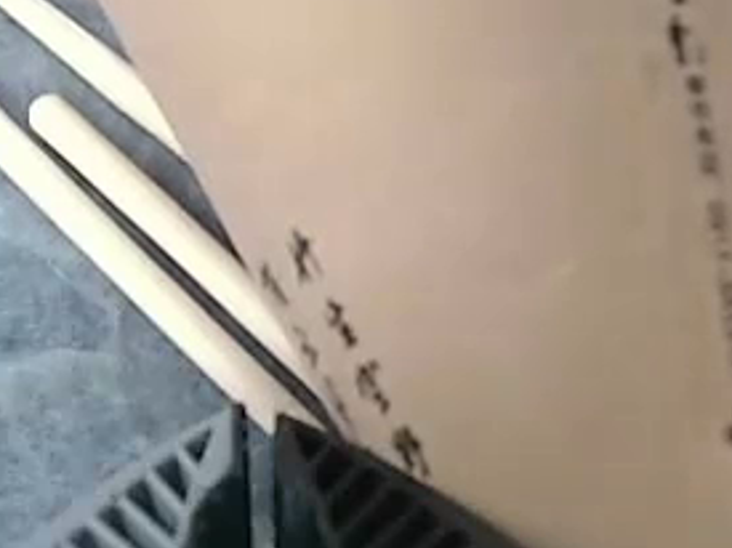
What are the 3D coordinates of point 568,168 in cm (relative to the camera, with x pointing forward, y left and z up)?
(9.9, -1.7, 0.9)

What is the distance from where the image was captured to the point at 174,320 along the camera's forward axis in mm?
155

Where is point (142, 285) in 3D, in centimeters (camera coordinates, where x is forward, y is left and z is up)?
(15.6, 2.9, -0.2)

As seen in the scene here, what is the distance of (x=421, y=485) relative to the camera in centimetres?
10.6

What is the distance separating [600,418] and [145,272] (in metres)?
0.07

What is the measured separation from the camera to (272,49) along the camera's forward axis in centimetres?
10.3

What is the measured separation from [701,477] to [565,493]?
12 millimetres

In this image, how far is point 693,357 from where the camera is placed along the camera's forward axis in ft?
0.33

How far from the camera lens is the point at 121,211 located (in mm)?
163

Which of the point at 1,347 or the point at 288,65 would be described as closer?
the point at 288,65

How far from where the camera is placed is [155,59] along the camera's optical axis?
115 mm

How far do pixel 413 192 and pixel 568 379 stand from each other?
0.068 feet

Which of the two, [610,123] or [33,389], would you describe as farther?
[33,389]

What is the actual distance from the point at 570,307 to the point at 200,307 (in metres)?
0.07

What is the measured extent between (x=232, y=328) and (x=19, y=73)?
0.05m

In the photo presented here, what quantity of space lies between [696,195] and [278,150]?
0.04 meters

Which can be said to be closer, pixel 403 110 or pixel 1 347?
pixel 403 110

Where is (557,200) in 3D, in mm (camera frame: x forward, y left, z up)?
(99, -16, 6)

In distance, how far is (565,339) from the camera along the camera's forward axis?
0.334 feet

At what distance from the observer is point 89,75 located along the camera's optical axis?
166 mm

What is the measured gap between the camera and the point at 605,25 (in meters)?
0.10
